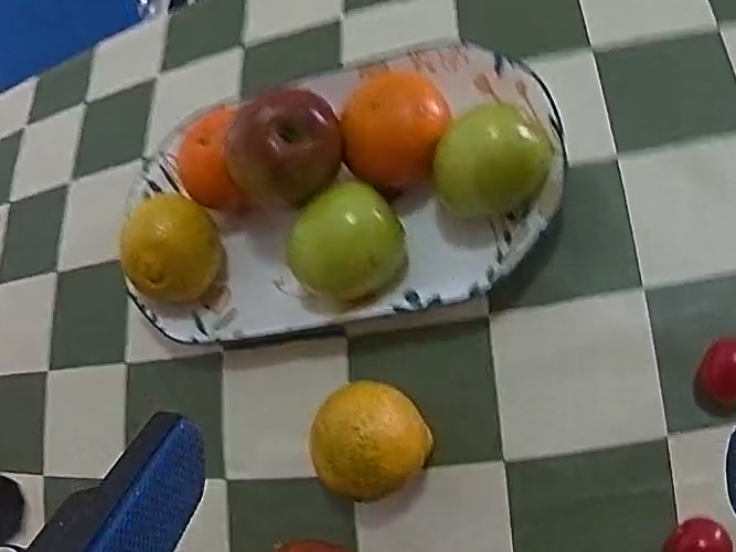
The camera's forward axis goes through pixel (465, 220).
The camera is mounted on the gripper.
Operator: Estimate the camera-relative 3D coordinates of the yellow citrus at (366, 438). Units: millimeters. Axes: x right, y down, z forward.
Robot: [-41, 91, 285]
